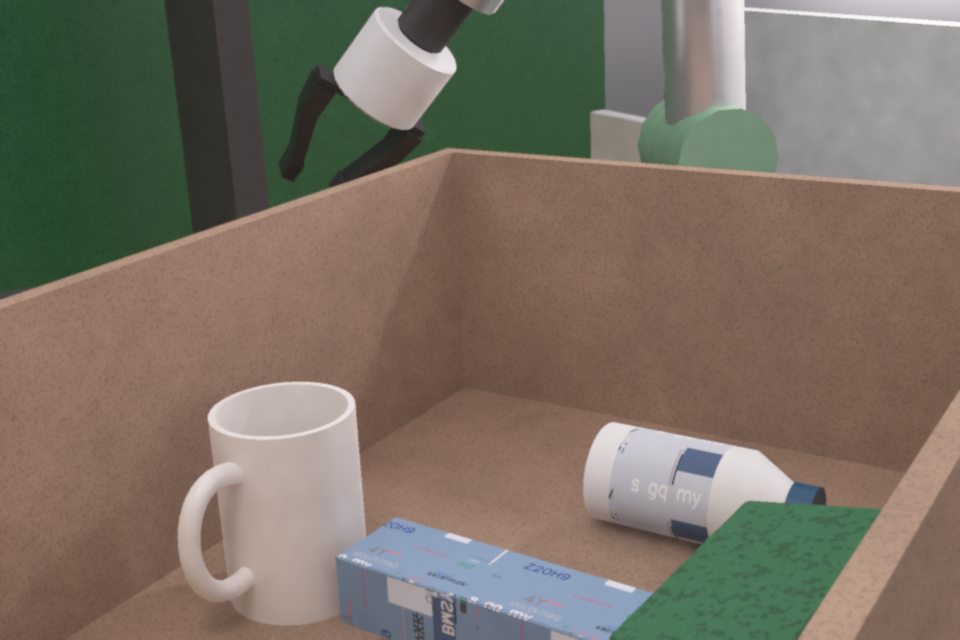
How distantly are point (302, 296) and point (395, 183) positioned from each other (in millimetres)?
106

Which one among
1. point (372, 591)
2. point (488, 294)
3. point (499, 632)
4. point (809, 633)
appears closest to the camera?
point (809, 633)

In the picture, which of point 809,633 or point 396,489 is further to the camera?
point 396,489

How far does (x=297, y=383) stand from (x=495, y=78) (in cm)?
479.1

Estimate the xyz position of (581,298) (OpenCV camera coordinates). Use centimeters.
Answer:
(6.5, -1.4, 79.9)

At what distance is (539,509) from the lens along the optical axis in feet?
2.28

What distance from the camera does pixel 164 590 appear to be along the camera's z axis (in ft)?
2.06

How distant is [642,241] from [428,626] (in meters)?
0.30

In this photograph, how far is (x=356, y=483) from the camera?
0.60 meters

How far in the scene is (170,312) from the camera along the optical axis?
2.036 feet

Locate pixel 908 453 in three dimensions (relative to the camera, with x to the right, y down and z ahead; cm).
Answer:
(24.6, 7.7, 71.2)

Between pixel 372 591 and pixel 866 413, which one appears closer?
pixel 372 591

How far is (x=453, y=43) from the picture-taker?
198.67 inches

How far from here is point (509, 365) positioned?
845 millimetres

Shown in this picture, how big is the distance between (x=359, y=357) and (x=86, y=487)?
21.3 centimetres

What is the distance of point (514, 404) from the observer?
2.750 ft

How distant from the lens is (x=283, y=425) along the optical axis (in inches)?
24.88
